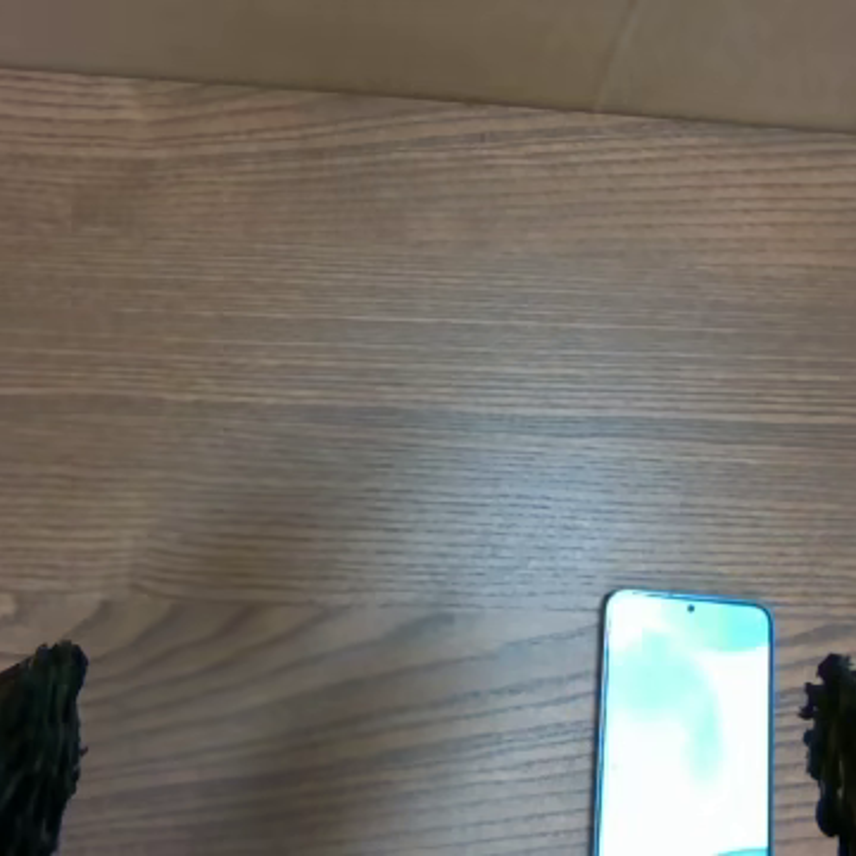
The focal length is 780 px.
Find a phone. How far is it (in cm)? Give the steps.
Pixel: (685, 662)
Edges: (600, 722), (771, 722)
Apparent span = 771 - 600 = 171 px
Real span ≈ 7.5 cm
Depth = focal length × real span / apparent span = 780 × 7.5 / 171 = 34.2 cm
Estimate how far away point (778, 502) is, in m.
0.364
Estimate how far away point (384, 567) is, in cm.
34.4
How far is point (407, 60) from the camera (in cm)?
36.9
